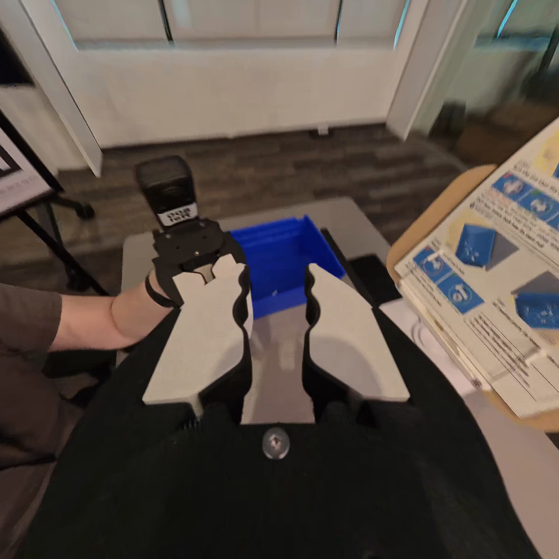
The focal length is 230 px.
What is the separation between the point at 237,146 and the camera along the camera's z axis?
255.1 centimetres

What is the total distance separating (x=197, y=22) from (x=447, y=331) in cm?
285.7

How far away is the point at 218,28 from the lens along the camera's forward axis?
200.0 centimetres

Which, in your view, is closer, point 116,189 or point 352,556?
point 352,556

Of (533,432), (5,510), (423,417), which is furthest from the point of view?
(533,432)

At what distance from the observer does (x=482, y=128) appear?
2.51 m

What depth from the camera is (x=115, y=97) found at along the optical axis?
206.6 centimetres

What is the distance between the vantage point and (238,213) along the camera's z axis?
6.190 ft

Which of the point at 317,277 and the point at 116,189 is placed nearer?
the point at 317,277

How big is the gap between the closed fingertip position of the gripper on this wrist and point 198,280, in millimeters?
122

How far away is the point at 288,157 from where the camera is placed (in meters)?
2.47

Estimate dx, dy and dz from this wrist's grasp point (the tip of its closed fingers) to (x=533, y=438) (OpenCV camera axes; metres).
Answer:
(0.474, 0.302, 0.291)

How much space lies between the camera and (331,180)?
88.19 inches

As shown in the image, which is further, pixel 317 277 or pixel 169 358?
pixel 317 277

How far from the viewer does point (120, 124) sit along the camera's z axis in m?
2.21

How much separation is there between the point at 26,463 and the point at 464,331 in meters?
0.70

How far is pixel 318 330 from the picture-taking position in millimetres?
84

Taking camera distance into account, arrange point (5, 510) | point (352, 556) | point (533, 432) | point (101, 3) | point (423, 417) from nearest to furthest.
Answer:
point (352, 556)
point (423, 417)
point (5, 510)
point (533, 432)
point (101, 3)

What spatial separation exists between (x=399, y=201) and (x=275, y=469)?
7.975 ft

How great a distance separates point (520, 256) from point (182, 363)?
0.44 meters

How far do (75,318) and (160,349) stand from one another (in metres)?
0.46

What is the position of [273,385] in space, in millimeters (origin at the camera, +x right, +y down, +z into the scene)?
(-11, 214, 472)

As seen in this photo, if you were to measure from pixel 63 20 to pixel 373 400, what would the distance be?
298.3cm

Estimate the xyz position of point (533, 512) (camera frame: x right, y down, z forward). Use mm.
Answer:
(406, 372, 374)

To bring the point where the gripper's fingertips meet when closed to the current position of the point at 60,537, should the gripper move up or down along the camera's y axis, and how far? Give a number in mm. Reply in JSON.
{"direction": "down", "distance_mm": 50}

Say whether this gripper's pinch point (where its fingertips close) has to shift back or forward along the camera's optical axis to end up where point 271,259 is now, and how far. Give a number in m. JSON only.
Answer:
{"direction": "forward", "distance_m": 0.518}

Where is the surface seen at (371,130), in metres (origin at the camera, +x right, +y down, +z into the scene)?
(1.168, -1.883, 2.972)
